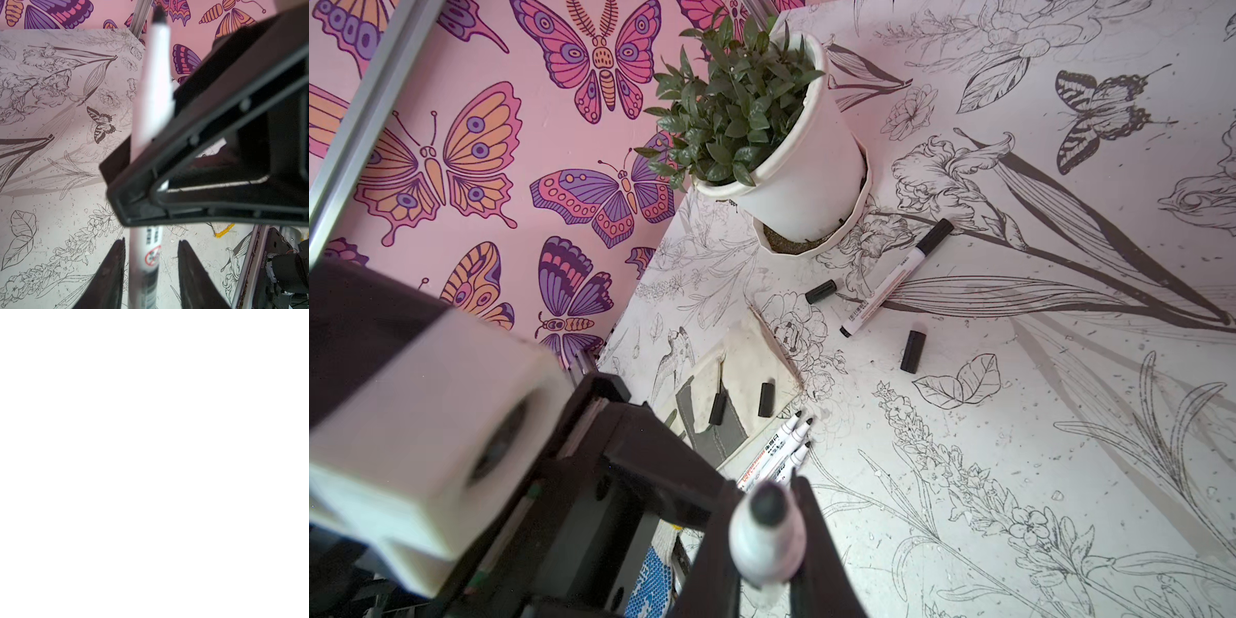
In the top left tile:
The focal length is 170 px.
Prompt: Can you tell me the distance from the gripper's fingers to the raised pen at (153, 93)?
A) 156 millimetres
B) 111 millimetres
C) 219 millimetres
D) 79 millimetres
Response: D) 79 millimetres

